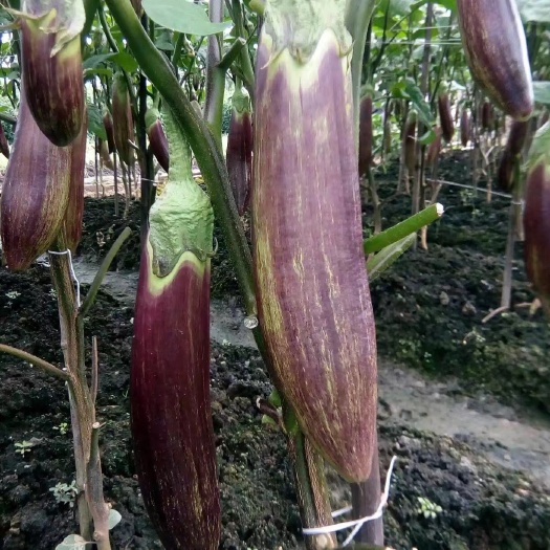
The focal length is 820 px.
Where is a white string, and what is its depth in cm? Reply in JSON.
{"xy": [356, 522], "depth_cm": 53.0}
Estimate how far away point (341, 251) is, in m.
0.420
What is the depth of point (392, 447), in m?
0.997
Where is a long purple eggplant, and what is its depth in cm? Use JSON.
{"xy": [315, 235], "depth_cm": 41.8}
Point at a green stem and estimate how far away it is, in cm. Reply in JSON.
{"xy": [103, 271], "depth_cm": 64.1}
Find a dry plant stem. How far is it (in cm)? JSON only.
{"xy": [511, 240], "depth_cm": 135.2}
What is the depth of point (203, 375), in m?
0.474
